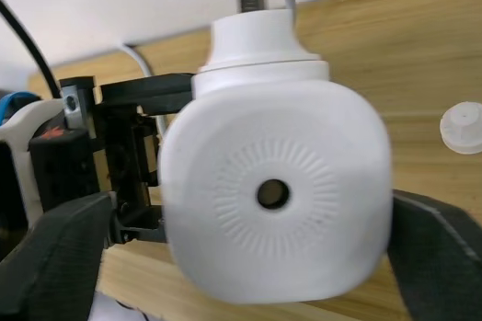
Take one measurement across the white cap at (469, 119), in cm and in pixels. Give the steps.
True size ≈ 3.2 cm
Endpoints: (469, 101), (469, 154)
Size in pixels = 154 − 101 = 53 px
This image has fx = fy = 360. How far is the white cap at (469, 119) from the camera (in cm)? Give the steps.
Depth = focal length × true size ÷ size in pixels = 360 × 3.2 ÷ 53 = 21.7 cm
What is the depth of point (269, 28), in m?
0.086
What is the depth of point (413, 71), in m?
0.239
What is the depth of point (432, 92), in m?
0.230
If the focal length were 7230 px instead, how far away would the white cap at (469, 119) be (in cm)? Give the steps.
Depth = focal length × true size ÷ size in pixels = 7230 × 3.2 ÷ 53 = 436.5 cm
